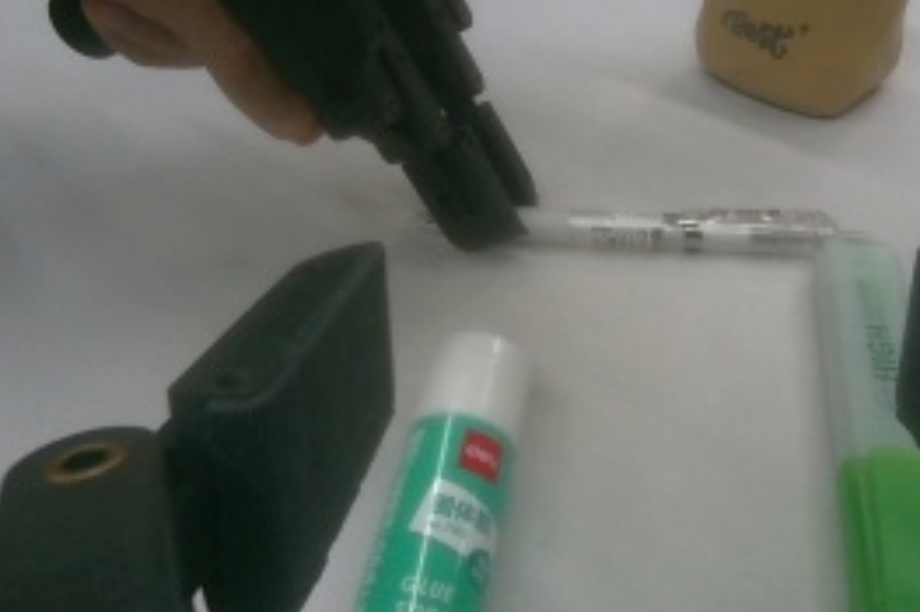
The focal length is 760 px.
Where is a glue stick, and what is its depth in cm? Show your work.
Position in the image: (439, 519)
Edge pixels: (400, 489), (503, 523)
Span in the image = sqrt((503 - 400)^2 + (523 - 489)^2) = 108 px
True span ≈ 2.3 cm
Distance = focal length * true span / span in the image = 760 * 2.3 / 108 = 16.2 cm
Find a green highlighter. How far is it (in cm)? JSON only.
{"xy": [890, 487], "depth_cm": 16.5}
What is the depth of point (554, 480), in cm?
18.6
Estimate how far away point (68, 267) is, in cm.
25.2
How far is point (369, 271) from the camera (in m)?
0.089
